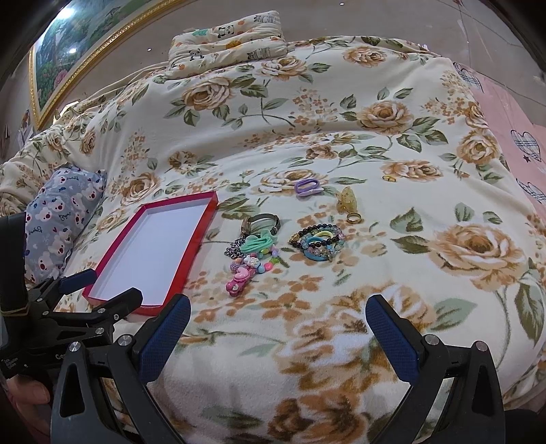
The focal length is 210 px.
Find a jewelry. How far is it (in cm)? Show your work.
Pixel: (315, 188)
Endpoints: (294, 190), (319, 184)
Apparent span = √((319 - 294)² + (190 - 184)²) = 26 px
Actual span ≈ 4.9 cm
Depth = focal length · actual span / apparent span = 210 · 4.9 / 26 = 39.6 cm
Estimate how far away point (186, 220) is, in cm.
41.3
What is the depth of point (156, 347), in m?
0.069
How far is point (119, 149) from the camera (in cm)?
59.3
